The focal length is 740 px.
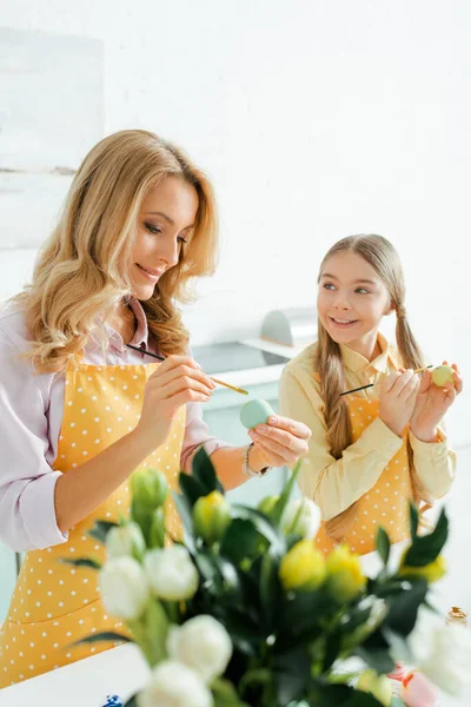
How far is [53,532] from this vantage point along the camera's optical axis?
4.00 ft

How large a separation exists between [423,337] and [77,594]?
3.18 metres

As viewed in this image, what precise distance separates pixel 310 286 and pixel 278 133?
71cm

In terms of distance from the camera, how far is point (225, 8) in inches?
116

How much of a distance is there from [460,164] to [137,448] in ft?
11.7

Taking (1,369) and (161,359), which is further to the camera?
(161,359)

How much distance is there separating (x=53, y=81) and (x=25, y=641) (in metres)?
1.87

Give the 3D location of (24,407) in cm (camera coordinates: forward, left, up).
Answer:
(130, 37, -9)

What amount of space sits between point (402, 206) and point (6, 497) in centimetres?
309

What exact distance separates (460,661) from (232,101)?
2.78 m

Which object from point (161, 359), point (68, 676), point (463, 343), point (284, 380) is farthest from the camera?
point (463, 343)

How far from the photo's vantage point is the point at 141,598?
22.6 inches

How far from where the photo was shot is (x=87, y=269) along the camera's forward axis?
133 cm

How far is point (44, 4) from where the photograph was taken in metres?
2.44

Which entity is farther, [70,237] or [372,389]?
[372,389]

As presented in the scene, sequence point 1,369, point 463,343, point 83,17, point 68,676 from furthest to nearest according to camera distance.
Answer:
1. point 463,343
2. point 83,17
3. point 1,369
4. point 68,676

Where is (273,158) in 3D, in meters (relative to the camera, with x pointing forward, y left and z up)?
(3.23, -0.17, 0.85)

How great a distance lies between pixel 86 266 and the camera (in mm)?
1335

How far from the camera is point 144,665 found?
109 centimetres

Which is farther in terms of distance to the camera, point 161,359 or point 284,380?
point 284,380

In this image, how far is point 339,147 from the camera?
351 centimetres

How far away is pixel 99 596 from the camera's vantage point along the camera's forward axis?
1.34 meters

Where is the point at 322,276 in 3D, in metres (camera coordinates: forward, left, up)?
(1.87, -0.22, 0.19)
